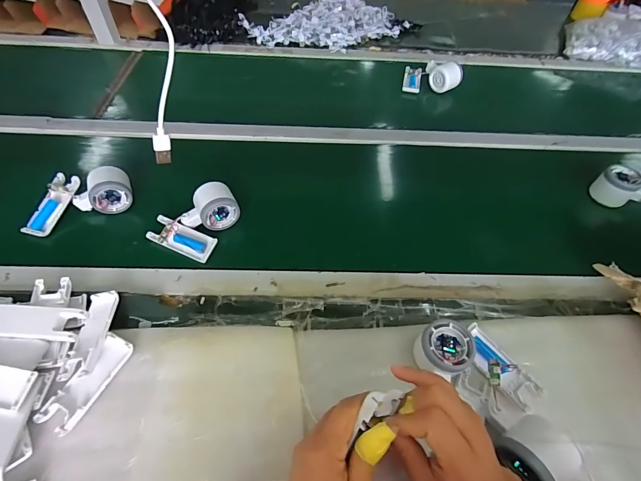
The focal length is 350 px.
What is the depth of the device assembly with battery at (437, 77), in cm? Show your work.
Edges: (403, 77), (462, 77)
True span: about 14.0 cm
Span in the image = 462 - 403 = 59 px
Distance from the camera = focal length * true span / span in the image = 350 * 14.0 / 59 = 83.1 cm
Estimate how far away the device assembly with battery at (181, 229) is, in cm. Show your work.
Edges: (224, 183), (173, 250)
True span: about 12.8 cm
Span in the image = sqrt((224 - 173)^2 + (250 - 183)^2) = 84 px
Distance from the camera = focal length * true span / span in the image = 350 * 12.8 / 84 = 53.3 cm
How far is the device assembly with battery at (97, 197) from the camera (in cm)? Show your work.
Edges: (20, 230), (133, 194)
True span: about 18.4 cm
Span in the image = sqrt((133 - 20)^2 + (230 - 194)^2) = 119 px
Distance from the camera = focal length * true span / span in the image = 350 * 18.4 / 119 = 54.1 cm
